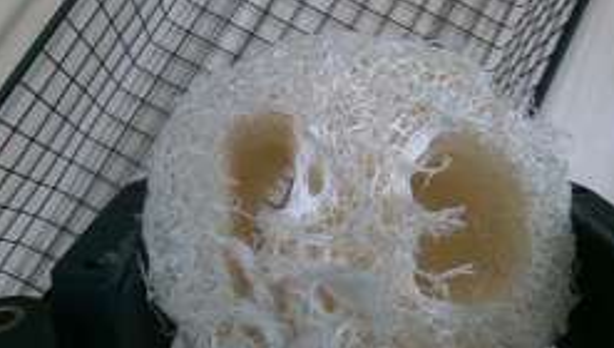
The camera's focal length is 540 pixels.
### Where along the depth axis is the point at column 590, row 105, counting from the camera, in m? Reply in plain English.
The range from the camera to the point at column 590, row 105 is 0.262 m.

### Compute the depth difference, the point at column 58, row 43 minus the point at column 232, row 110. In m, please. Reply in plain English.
Along the optical axis, the point at column 58, row 43 lies beyond the point at column 232, row 110 by 0.166 m.

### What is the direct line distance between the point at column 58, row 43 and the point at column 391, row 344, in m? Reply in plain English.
Going straight from the point at column 58, row 43 to the point at column 391, row 344 covers 0.228 m.

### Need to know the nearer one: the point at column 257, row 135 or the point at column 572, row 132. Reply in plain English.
Between the point at column 572, row 132 and the point at column 257, row 135, the nearer to the camera turns out to be the point at column 257, row 135.

